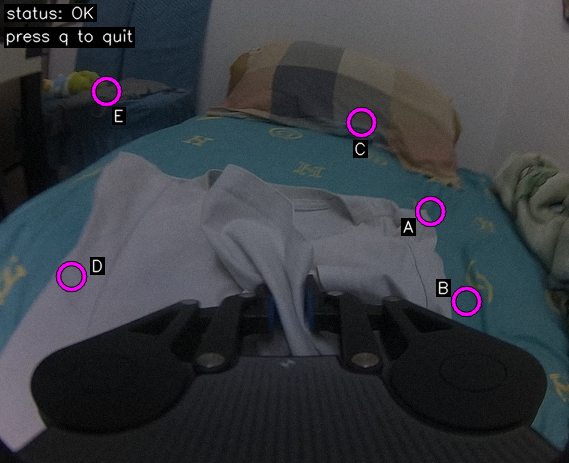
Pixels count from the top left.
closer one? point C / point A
point A
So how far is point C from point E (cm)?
84
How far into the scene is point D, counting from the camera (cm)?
14
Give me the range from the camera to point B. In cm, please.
25
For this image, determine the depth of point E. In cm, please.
66
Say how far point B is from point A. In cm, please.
20
